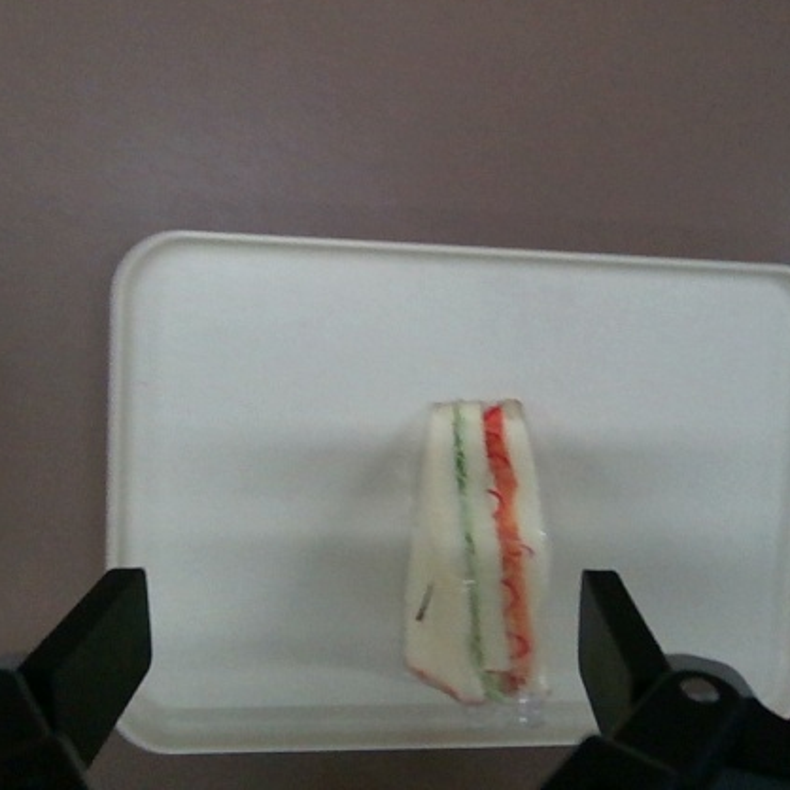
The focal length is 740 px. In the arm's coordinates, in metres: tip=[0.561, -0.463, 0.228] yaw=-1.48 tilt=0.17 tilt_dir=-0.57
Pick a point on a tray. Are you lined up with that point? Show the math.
Tray: at (269, 414)
Where the gripper would land: (354, 435)
Offset right in the image ≈ -0.044 m
Offset up in the image ≈ 0.011 m
Image right, in the arm's axes = (cos(yaw), sin(yaw)) = (cos(-1.48), sin(-1.48)) = (0.091, -0.996)
Image up, in the arm's axes = (-sin(yaw), cos(yaw)) = (0.996, 0.091)
Move = offset right × image right + offset up × image up = -0.044 × (0.091, -0.996) + 0.011 × (0.996, 0.091) = (0.007, 0.045) m
New position = tip + move = (0.561, -0.463) + (0.007, 0.045) = (0.568, -0.418) m
Distance to move = √(0.007² + 0.045²) = 0.046 m
Lined up (within 0.02 m)? 0.046 ≥ 0.02, so no
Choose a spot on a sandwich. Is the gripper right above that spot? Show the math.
Sandwich: at (475, 573)
Where the gripper would land: (354, 435)
Offset right in the image ≈ 0.051 m
Offset up in the image ≈ -0.054 m
Image right, in the arm's axes = (cos(yaw), sin(yaw)) = (cos(-1.48), sin(-1.48)) = (0.091, -0.996)
Image up, in the arm's axes = (-sin(yaw), cos(yaw)) = (0.996, 0.091)
Move = offset right × image right + offset up × image up = 0.051 × (0.091, -0.996) + (-0.054) × (0.996, 0.091) = (-0.049, -0.056) m
New position = tip + move = (0.561, -0.463) + (-0.049, -0.056) = (0.512, -0.519) m
Distance to move = √((-0.049)² + (-0.056)²) = 0.074 m
Lined up (within 0.02 m)? 0.074 ≥ 0.02, so no
